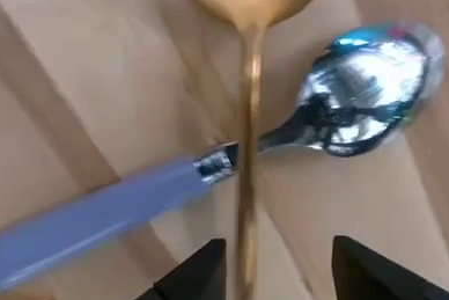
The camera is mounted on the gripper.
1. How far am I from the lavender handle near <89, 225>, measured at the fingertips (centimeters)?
My estimate: 5.9 cm.
